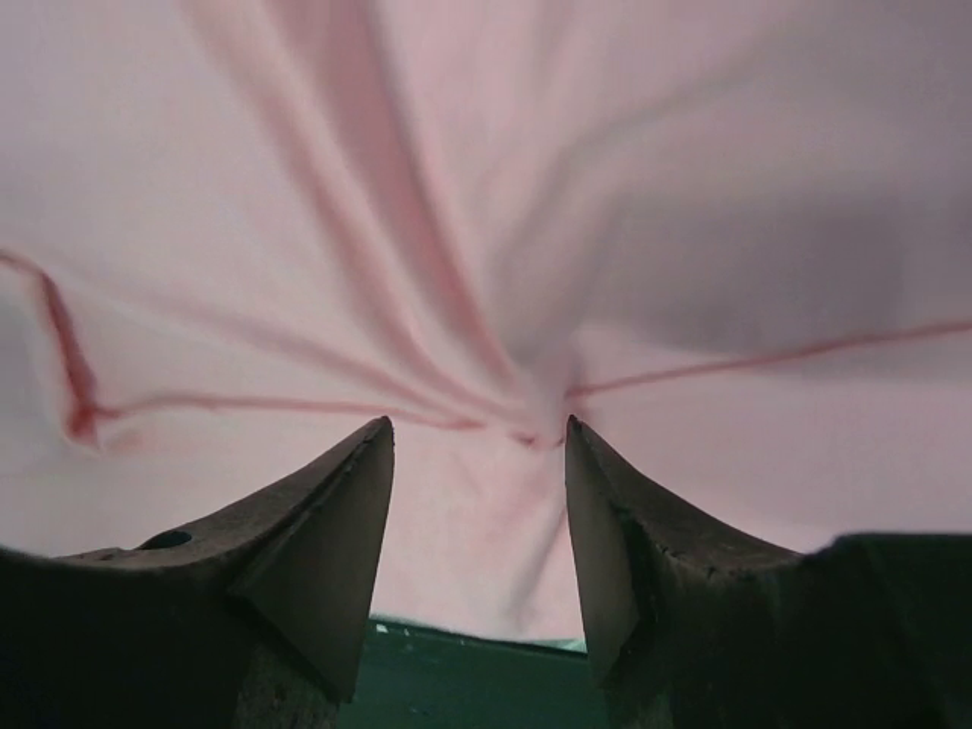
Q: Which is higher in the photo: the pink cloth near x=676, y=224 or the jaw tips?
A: The pink cloth near x=676, y=224.
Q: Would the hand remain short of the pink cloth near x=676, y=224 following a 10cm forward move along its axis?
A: No.
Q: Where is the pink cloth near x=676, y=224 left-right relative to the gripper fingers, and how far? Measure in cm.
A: 5 right
